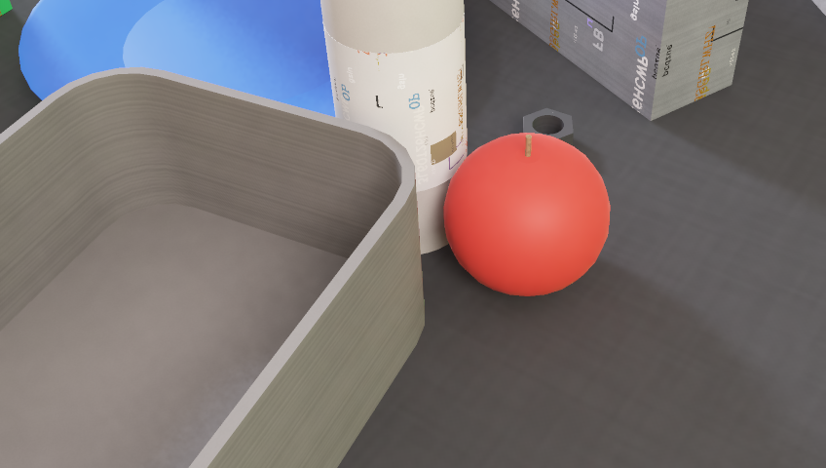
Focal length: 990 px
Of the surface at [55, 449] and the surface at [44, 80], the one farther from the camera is the surface at [44, 80].
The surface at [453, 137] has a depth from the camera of 17.5 inches.
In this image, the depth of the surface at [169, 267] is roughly 18.8 inches.
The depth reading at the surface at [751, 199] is 19.5 inches.
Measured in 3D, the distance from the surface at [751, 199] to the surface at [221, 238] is 10.4 inches.
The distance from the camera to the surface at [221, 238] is 19.3 inches.
